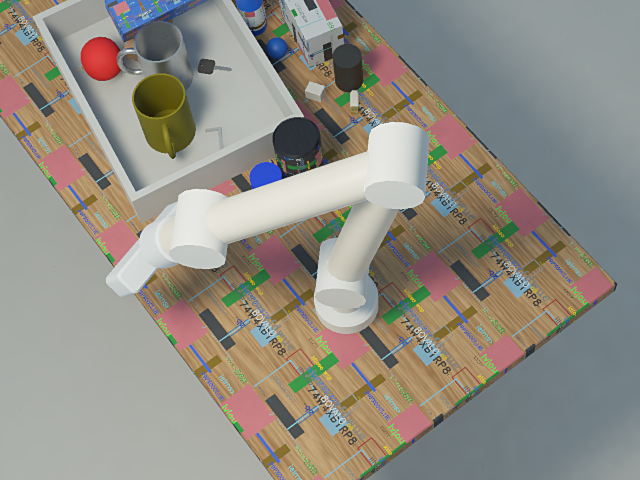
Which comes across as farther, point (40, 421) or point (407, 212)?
point (40, 421)

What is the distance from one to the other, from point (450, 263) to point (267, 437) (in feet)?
1.273

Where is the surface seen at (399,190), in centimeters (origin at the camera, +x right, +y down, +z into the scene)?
(9.5, -5.9, 157.2)

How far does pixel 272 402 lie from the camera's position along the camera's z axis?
195.4 centimetres

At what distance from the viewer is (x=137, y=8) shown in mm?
2103

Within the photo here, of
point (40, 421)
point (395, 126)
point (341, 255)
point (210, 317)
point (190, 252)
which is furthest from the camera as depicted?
point (40, 421)

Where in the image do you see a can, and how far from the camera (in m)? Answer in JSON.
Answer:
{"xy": [297, 146], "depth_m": 2.012}

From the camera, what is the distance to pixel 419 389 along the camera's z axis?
1947 millimetres

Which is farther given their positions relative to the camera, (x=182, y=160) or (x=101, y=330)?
(x=101, y=330)

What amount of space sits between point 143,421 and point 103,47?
2.638 feet

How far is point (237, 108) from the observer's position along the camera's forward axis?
7.135 ft

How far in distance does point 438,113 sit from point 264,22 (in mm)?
336

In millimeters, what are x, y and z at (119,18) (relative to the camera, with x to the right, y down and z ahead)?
(-318, -352, 2099)

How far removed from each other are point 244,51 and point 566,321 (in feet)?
2.314

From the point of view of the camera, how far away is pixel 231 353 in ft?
6.534

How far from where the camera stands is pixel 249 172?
212.5 cm

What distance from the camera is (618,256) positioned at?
8.809 ft

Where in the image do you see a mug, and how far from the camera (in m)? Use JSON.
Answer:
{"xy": [160, 103], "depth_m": 2.157}

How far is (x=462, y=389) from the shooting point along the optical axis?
1.942 m
